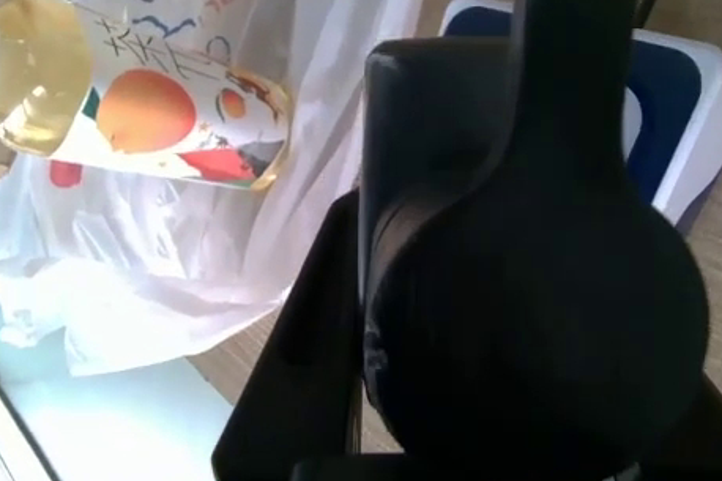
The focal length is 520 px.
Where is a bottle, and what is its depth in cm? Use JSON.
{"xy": [92, 95], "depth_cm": 22.2}
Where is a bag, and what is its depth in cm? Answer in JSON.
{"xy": [141, 261], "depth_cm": 27.9}
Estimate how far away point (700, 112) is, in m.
0.145
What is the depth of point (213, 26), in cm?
31.3
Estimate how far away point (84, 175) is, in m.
0.279
